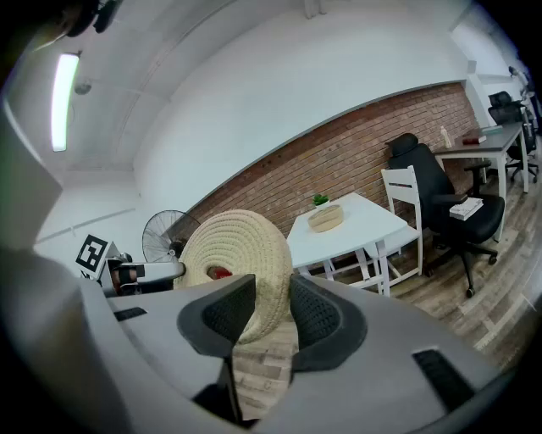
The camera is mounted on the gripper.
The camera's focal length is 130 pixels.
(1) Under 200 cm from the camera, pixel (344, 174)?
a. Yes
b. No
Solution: a
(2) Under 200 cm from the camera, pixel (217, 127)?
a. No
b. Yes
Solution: b
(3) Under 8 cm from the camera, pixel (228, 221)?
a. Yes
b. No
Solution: b
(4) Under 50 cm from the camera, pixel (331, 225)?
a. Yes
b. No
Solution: b
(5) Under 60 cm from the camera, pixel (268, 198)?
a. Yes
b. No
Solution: b
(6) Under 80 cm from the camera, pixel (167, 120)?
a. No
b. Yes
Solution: a
